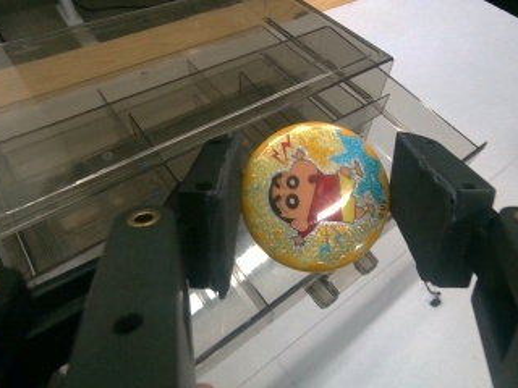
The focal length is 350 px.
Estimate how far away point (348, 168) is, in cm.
10.4
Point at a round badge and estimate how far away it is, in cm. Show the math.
Position in the image: (314, 181)
Opposite edges: (315, 122), (315, 270)
Apparent size = 270 - 122 = 148 px
True size: about 4.5 cm
Distance = focal length * true size / apparent size = 350 * 4.5 / 148 = 10.6 cm
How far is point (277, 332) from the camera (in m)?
0.214
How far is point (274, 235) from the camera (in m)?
0.103
